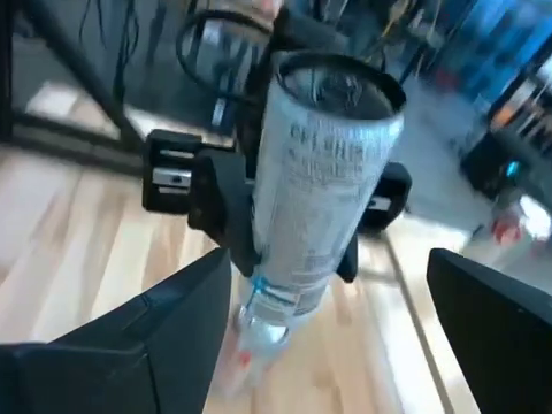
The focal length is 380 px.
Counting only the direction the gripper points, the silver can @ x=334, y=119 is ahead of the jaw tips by 0.035 meters.
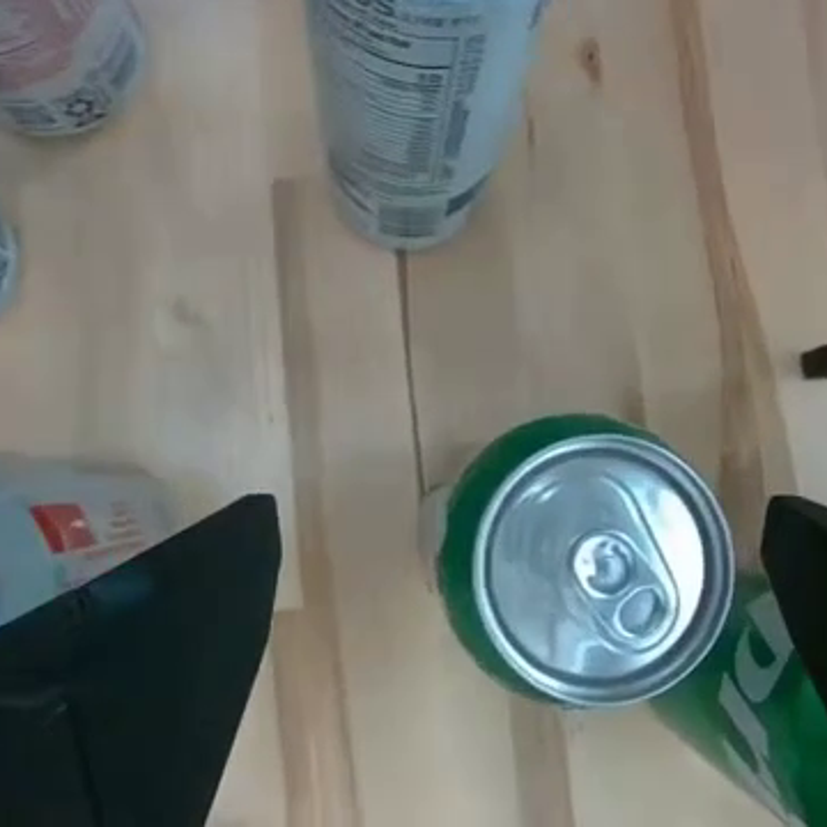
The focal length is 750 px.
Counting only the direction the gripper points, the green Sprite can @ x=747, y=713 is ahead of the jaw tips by 0.051 meters.
